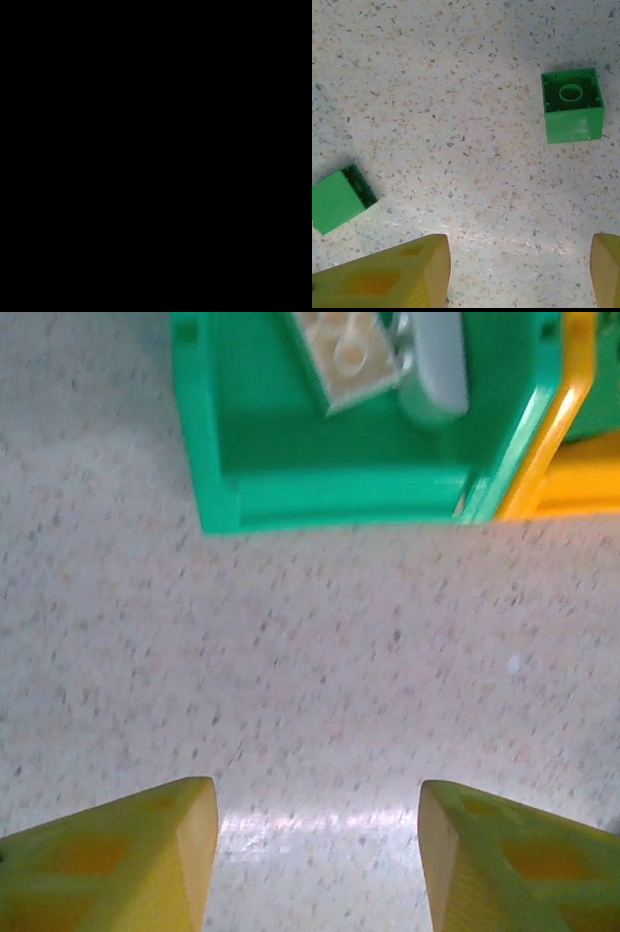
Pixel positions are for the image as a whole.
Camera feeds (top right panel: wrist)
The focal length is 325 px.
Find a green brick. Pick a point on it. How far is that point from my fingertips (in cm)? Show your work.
Where the fingertips would meet: at (519, 250), depth: about 9.3 cm
Green brick: at (573, 104), depth: about 17.8 cm
Forward = object depth - fingertip depth = 17.8 - 9.3 = 8.5 cm
Right of the fingertips: about 3.1 cm
Down from the fingertips: about -4.9 cm
Total distance = sqrt(forward^2 + right^2 + down^2) = sqrt(8.5^2 + 3.1^2 + (-4.9)^2) = 10.3 cm
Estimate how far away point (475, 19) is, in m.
0.199
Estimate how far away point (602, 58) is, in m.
0.195
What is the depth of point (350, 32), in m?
0.208
